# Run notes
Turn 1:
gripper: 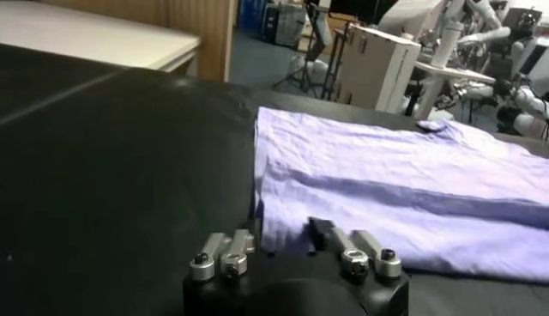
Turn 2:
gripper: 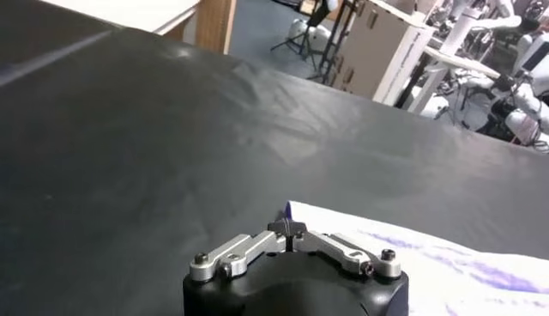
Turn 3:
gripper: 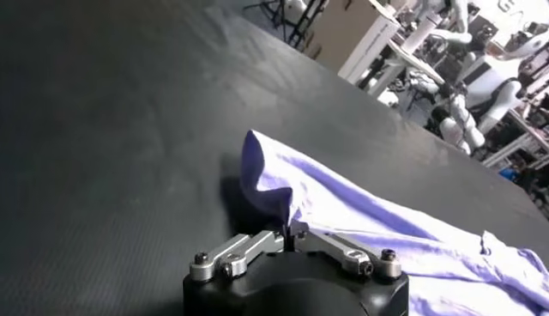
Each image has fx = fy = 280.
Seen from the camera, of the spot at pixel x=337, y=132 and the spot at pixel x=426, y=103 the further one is the spot at pixel x=426, y=103.
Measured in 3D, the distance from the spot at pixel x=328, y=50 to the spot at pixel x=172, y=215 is 1498 mm.
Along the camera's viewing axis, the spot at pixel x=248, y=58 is 432 mm out.
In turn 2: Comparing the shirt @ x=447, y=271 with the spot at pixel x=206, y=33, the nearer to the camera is the shirt @ x=447, y=271.
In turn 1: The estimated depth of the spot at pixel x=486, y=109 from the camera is 4085 mm.
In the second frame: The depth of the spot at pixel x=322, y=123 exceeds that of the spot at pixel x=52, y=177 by 202 mm.
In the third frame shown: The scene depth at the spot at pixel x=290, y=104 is 407 mm.
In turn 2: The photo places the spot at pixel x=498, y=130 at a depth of 1960 mm.
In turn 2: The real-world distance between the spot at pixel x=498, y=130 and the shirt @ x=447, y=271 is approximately 2234 mm.
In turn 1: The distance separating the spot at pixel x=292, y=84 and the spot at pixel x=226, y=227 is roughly 3505 mm.
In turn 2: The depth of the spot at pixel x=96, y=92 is 331 mm.
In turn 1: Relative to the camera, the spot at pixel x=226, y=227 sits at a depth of 242 mm.
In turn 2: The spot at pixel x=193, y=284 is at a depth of 146 mm.
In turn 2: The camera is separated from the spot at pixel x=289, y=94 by 475 mm.
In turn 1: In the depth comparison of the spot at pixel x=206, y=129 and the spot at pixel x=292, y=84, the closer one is the spot at pixel x=206, y=129.
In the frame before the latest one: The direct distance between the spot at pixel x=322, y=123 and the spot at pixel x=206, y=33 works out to 780 mm.
